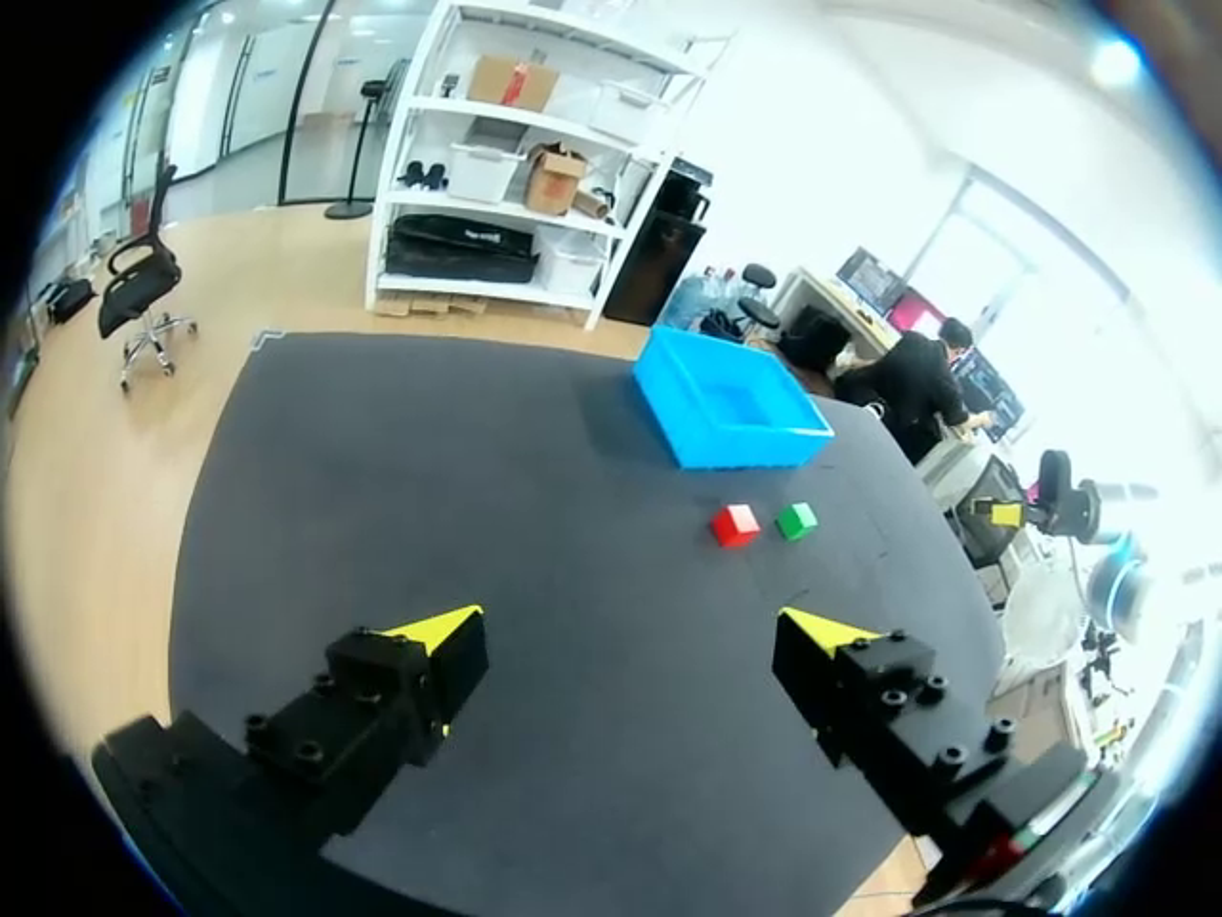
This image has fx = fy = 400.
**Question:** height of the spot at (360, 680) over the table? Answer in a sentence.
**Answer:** Relative to the table, the height of the spot at (360, 680) is 165 mm.

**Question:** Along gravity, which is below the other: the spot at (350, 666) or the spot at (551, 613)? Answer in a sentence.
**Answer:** Of the spot at (350, 666) and the spot at (551, 613), the spot at (551, 613) is lower.

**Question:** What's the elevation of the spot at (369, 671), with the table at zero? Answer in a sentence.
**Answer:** The spot at (369, 671) is 169 mm above the table.

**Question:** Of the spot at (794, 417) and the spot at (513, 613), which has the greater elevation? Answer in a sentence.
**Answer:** Of the spot at (794, 417) and the spot at (513, 613), the spot at (794, 417) is higher.

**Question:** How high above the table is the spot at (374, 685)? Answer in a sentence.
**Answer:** Relative to the table, the height of the spot at (374, 685) is 167 mm.

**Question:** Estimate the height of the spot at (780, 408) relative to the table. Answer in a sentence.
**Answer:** The spot at (780, 408) is 31 mm above the table.

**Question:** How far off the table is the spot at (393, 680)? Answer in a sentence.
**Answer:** The spot at (393, 680) is 172 mm above the table.

